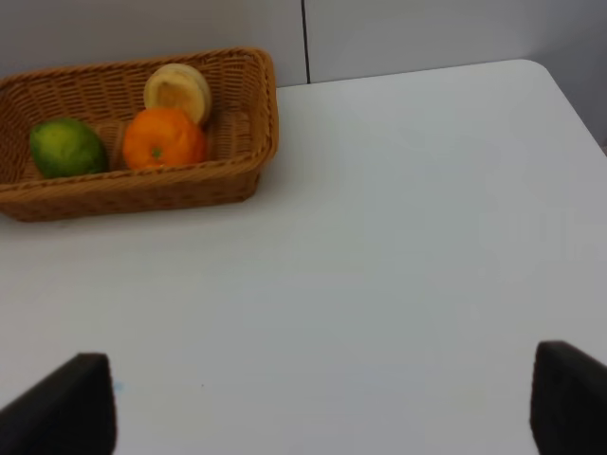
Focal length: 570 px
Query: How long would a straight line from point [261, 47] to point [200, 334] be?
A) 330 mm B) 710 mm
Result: A
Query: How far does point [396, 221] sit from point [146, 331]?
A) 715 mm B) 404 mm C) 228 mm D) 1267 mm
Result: C
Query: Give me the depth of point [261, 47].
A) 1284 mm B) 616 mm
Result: B
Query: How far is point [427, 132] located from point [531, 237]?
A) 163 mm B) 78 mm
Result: A
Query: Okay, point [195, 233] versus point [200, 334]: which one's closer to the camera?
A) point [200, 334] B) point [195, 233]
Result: A
